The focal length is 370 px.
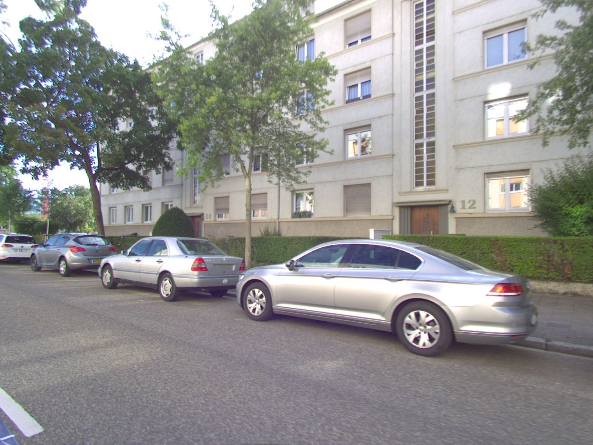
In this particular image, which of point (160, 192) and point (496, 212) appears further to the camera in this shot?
point (160, 192)

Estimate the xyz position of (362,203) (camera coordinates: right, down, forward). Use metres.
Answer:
(3.47, -0.99, 19.92)

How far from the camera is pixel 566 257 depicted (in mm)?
8840

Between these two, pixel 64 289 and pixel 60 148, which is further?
pixel 60 148

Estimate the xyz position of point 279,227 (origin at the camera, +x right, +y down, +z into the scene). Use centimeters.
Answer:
(-108, 28, 2289)

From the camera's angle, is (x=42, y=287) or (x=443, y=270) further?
(x=42, y=287)

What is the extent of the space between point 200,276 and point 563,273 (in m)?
8.28

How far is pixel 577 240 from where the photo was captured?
422 inches

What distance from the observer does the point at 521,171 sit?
614 inches

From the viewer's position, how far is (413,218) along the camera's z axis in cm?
1867

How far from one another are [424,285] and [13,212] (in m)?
36.1

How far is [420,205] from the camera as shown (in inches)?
705

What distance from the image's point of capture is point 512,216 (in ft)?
51.9

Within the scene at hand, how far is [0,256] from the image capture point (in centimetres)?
1583

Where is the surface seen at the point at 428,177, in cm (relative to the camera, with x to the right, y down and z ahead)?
(737, -247, 2134)

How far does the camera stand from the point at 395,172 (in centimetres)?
1881

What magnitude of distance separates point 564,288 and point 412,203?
985 centimetres

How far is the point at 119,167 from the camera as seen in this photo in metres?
22.8

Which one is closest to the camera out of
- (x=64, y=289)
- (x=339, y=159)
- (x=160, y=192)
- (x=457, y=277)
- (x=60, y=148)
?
(x=457, y=277)

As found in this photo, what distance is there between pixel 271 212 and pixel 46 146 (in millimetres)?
12588

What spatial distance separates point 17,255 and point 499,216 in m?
21.5

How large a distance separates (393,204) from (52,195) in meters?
23.9

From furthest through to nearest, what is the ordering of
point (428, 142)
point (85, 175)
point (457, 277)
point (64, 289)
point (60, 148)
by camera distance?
point (85, 175), point (428, 142), point (60, 148), point (64, 289), point (457, 277)
